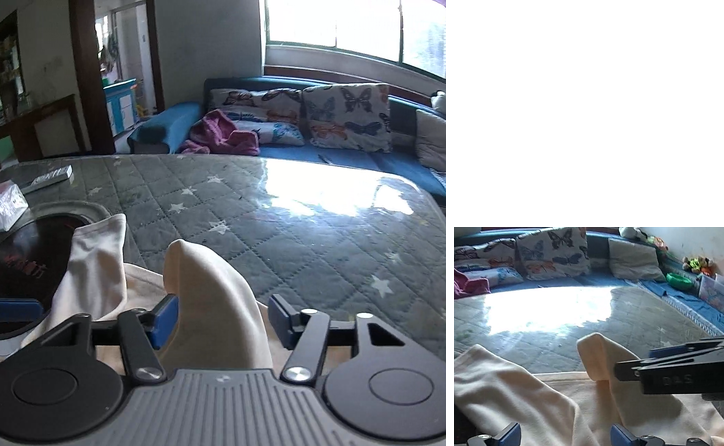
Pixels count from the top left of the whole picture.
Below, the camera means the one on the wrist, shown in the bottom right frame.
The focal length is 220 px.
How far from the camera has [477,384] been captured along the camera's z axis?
0.197 m

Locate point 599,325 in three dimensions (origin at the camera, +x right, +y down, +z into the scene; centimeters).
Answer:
(1.8, -1.9, 37.0)

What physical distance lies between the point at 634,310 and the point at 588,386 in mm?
270

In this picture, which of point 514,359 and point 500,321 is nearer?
point 514,359

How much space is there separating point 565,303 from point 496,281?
44.15 inches

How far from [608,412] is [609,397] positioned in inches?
0.79

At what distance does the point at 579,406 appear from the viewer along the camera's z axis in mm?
203

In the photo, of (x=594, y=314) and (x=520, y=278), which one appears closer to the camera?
(x=594, y=314)

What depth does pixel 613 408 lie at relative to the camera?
0.683ft

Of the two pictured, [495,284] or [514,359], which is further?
[495,284]

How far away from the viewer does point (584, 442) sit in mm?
138

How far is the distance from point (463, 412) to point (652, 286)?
186.2cm

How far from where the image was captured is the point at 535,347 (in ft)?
0.945

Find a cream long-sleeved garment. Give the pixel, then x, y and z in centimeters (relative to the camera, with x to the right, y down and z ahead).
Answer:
(554,411), at (-3.3, 7.1, 19.2)

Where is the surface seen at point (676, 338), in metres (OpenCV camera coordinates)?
(0.168, -0.002, 0.386)

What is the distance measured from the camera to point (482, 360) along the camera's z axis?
0.764 ft

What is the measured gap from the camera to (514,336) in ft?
1.001

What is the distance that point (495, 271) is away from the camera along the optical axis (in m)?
1.387
